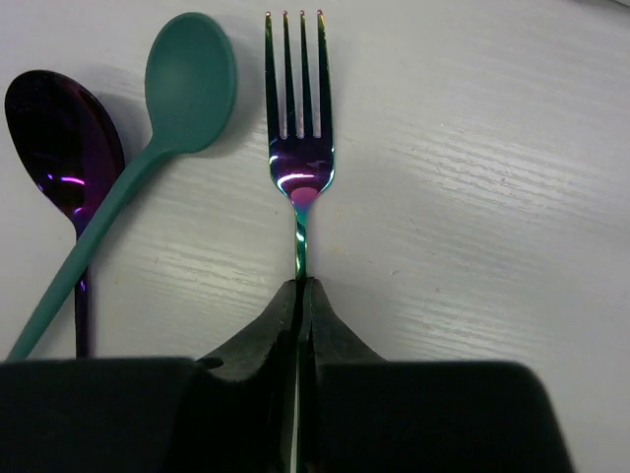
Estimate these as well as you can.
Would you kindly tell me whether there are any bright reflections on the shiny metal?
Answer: Yes, bright pinkish-white highlights
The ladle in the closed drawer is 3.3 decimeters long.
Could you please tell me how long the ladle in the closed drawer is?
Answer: 3.3 decimeters
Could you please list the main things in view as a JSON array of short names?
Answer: ["teal spoon", "purple spoon", "iridescent fork", "black gripper", "white surface"]
Give me the range from the camera to the purple spoon at x=59, y=128. No need to be exact.
Answer: Somewhere near 13 centimeters.
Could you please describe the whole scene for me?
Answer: A black gripper reaches in from the bottom of the view, with its fingers at the handle of a shiny, iridescent fork. To the left, a teal spoon lies across the handle of a dark purple metallic spoon. Everything rests on a pale surface with a faint grain.
For this image, determine the depth of the iridescent purple-teal fork at x=300, y=148. No need to be exact.
Answer: Roughly 14 centimeters from the viewpoint.
camera to the spot at pixel x=130, y=249 distance pls
No need to be exact.
Answer: Roughly 16 centimeters from the viewpoint.
